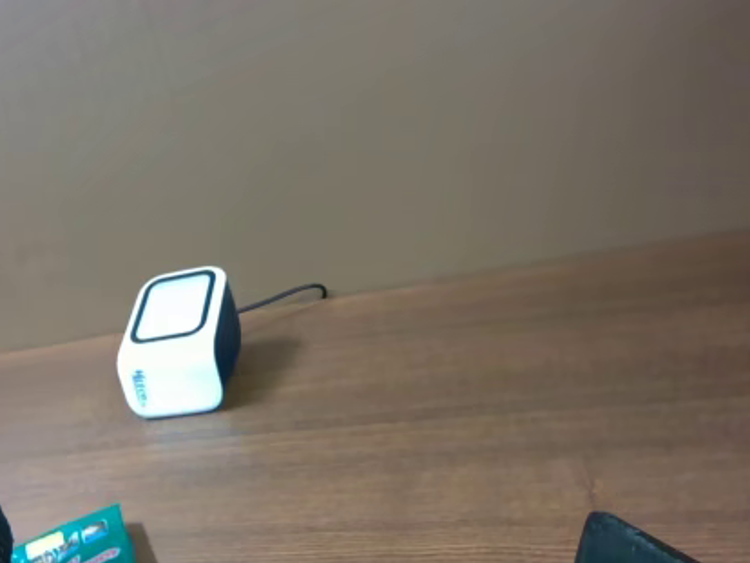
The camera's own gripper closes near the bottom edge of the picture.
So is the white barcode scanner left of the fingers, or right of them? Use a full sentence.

Measured against the claw, the white barcode scanner lies left.

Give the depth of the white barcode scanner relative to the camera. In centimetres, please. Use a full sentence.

The depth of the white barcode scanner is 49.1 cm.

